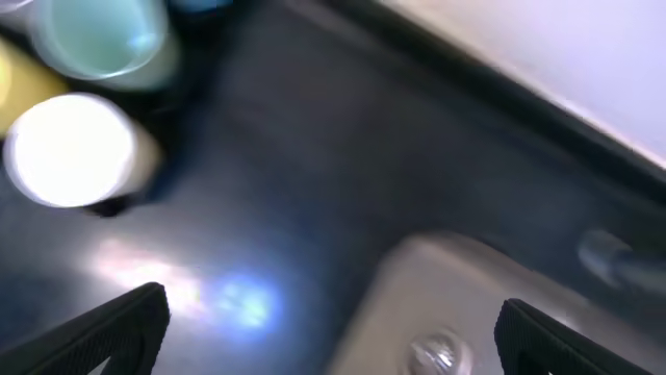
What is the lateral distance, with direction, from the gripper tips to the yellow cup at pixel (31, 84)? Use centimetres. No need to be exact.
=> Roughly 21 centimetres to the left for the yellow cup at pixel (31, 84).
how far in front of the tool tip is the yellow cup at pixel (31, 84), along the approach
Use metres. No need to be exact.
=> That'd be 0.15 metres.
